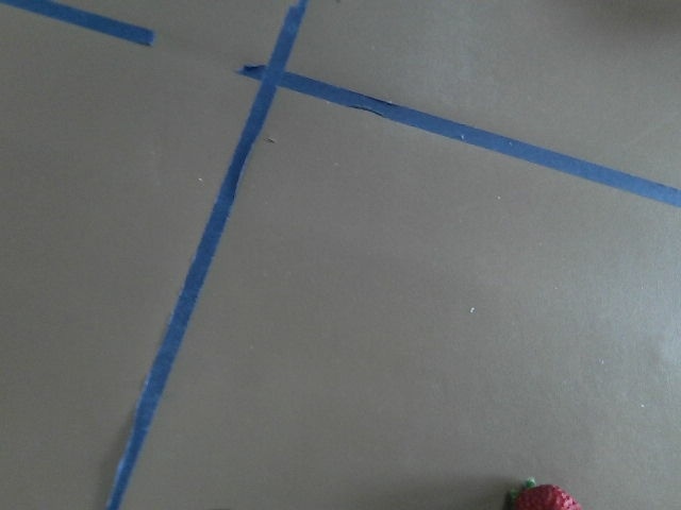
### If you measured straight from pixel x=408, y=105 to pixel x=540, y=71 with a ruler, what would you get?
Approximately 0.081 m.

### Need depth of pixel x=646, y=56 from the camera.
The camera is 0.289 m from pixel x=646, y=56.

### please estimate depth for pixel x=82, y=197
Around 0.262 m.

